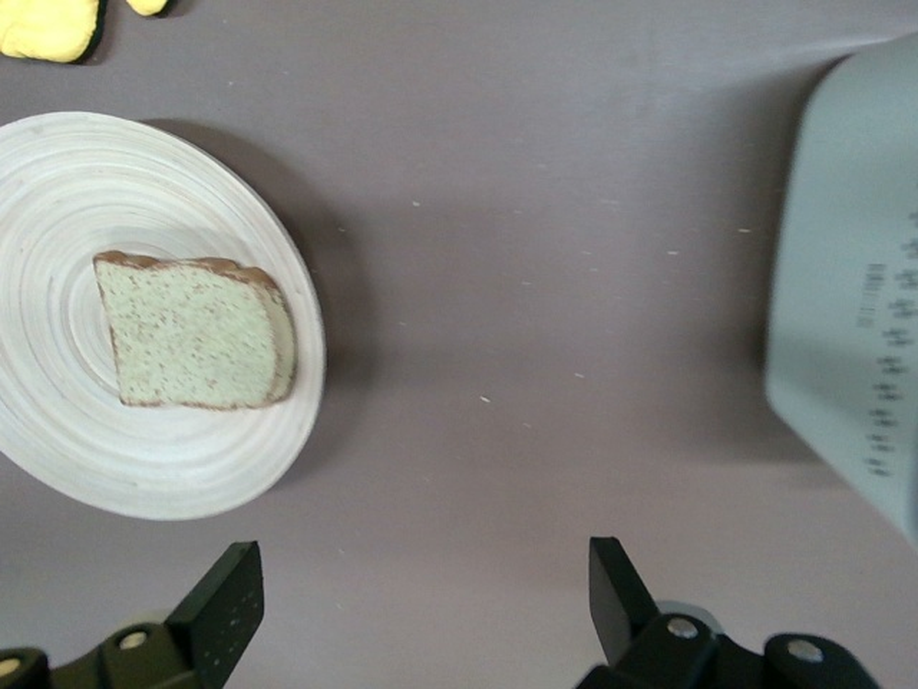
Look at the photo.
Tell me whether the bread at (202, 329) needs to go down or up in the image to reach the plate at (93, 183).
Up
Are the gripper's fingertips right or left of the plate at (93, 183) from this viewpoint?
Right
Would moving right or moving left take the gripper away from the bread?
Right
